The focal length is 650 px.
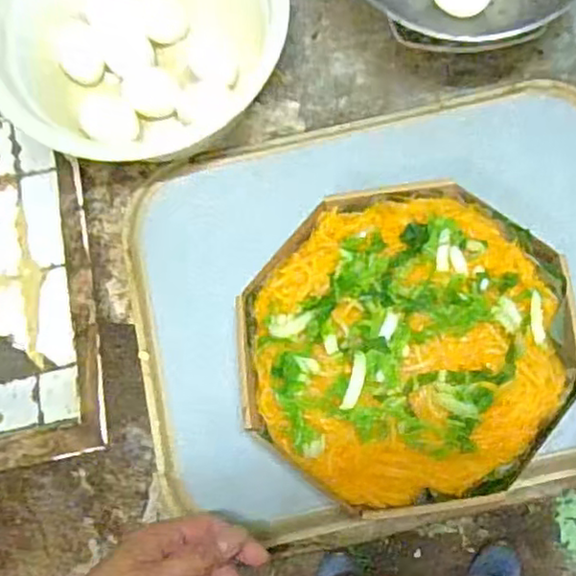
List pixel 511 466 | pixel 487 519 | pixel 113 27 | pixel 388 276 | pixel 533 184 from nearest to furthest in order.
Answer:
pixel 511 466, pixel 388 276, pixel 533 184, pixel 113 27, pixel 487 519

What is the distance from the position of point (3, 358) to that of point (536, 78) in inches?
23.53

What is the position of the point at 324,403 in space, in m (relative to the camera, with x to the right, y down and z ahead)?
(0.029, 0.090, 0.493)

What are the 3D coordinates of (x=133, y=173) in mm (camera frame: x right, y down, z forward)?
(-136, -99, 639)

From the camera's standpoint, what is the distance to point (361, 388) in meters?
0.490

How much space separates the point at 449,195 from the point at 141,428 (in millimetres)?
326

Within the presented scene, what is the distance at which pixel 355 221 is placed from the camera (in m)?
0.534

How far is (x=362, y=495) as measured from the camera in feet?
1.557

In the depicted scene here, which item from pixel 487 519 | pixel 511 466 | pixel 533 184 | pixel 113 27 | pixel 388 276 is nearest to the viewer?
pixel 511 466

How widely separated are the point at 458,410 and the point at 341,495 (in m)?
0.110

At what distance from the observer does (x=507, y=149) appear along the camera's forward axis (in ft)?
1.933

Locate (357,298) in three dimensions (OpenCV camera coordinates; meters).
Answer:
(0.056, 0.009, 0.507)

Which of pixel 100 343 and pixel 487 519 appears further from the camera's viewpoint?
pixel 487 519

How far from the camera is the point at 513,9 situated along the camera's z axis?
0.605m

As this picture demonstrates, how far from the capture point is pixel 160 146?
0.636 meters

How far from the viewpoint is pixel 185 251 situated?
591 millimetres

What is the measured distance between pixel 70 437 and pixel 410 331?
1.011 ft

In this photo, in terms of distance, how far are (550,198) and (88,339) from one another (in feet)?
1.412

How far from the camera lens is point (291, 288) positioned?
0.520 m

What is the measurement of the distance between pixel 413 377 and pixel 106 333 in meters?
0.280

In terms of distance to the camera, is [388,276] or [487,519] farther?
[487,519]

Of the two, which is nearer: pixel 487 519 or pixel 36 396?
pixel 36 396

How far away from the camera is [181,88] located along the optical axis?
2.088 feet
